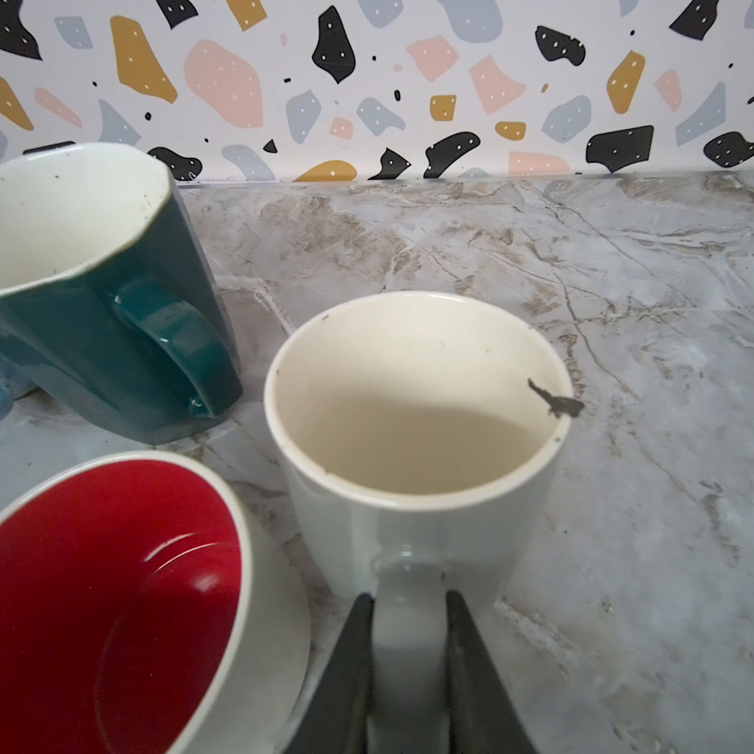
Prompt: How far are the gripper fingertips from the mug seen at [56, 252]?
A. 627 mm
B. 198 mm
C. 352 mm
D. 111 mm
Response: B

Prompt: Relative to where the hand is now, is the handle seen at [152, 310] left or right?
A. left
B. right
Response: A

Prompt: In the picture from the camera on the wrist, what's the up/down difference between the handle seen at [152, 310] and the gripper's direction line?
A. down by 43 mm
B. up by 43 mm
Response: B

